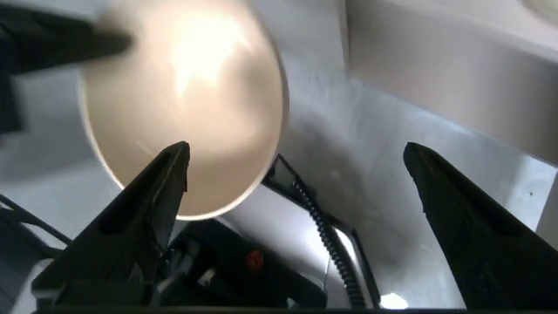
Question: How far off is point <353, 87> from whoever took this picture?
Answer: It's roughly 672 millimeters from the lens.

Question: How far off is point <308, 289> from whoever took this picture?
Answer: It's roughly 455 millimeters from the lens.

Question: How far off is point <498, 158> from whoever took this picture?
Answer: It's roughly 594 millimeters from the lens.

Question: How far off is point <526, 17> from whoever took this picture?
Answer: It's roughly 245 millimeters from the lens.

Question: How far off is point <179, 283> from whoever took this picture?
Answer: It's roughly 529 millimeters from the lens.

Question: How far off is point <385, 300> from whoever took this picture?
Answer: It's roughly 640 millimeters from the lens.

